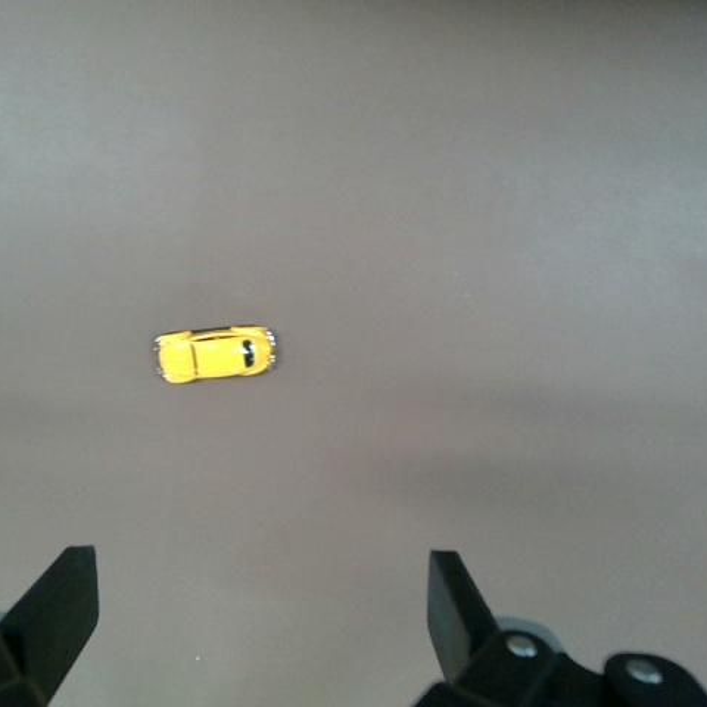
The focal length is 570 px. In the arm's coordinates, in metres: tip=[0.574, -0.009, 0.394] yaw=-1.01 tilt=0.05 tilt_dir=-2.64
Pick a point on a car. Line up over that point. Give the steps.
Car: pixel (195, 354)
Going straight down, the gripper lands at: (291, 348)
Error right in the picture ≈ -0.088 m
Error up in the picture ≈ 0.001 m
Picture right, in the arm's axes = (cos(yaw), sin(yaw)) = (cos(-1.01), sin(-1.01)) = (0.532, -0.847)
Picture up, in the arm's axes = (-sin(yaw), cos(yaw)) = (0.847, 0.532)
Move = error right × picture right + error up × picture up = -0.088 × (0.532, -0.847) + 0.001 × (0.847, 0.532) = (-0.046, 0.075) m
Goal = tip + move = (0.574, -0.009) + (-0.046, 0.075) = (0.528, 0.066) m
Length of the move = √((-0.046)² + 0.075²) = 0.088 m
Already lined up (within 0.02 m)? 0.088 ≥ 0.02, so no
